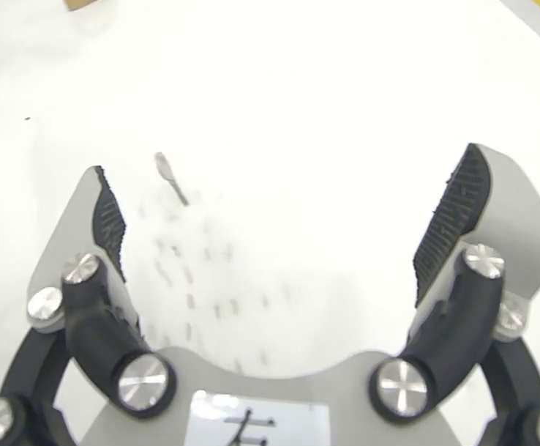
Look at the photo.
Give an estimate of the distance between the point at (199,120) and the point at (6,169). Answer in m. roughly 0.132 m
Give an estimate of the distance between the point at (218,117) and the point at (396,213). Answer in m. roughly 0.137 m
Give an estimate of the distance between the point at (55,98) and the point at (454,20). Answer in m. roughly 0.357 m
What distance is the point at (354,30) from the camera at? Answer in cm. Estimated at 28.2 cm.
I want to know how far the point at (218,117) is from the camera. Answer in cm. The camera is 24.1 cm from the point at (218,117).
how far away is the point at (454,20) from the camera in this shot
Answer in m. It's roughly 0.303 m from the lens.
